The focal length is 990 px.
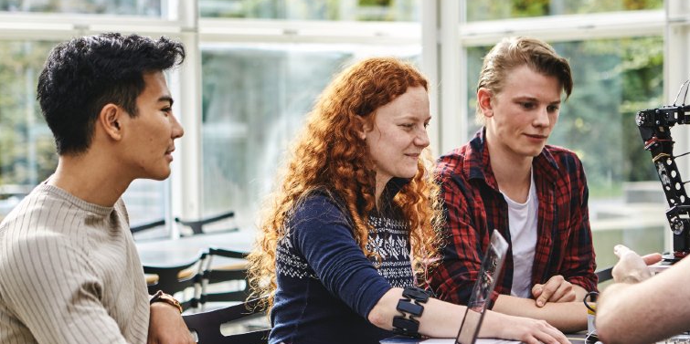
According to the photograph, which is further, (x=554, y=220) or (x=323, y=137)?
(x=554, y=220)

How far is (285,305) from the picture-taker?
2221 millimetres

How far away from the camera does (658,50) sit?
549cm

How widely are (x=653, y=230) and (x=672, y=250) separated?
139 inches

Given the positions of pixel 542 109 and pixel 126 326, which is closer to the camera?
pixel 126 326

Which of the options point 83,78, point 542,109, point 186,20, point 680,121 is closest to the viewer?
point 83,78

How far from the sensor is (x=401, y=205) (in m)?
2.45

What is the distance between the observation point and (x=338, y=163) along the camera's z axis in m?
2.30

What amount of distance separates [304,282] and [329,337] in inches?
5.2

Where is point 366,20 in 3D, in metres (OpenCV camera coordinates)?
(0.14, -1.00, 6.51)

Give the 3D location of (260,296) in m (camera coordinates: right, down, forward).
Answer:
(-0.21, 0.32, 2.52)

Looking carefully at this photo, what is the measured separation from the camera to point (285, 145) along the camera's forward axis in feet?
8.29

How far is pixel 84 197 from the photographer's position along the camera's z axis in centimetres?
181

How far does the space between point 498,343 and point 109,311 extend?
0.77 meters

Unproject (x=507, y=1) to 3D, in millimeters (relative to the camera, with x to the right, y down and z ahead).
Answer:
(1013, -1063, 6157)

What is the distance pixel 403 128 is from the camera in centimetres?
234

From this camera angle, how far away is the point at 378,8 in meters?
6.53

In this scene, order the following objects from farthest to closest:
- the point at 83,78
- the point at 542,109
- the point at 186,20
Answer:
the point at 186,20
the point at 542,109
the point at 83,78

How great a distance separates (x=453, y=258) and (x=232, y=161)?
12.6ft

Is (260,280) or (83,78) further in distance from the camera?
(260,280)

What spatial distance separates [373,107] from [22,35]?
154 inches

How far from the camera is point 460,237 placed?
2612mm

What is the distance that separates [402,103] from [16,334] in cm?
105
